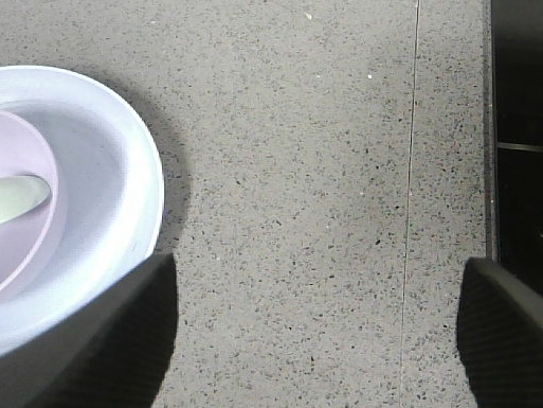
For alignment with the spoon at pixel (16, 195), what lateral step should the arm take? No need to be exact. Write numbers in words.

left: twenty centimetres

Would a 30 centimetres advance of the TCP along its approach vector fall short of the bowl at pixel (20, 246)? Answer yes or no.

no

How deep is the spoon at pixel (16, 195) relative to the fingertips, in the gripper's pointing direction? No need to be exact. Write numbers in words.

twenty-one centimetres

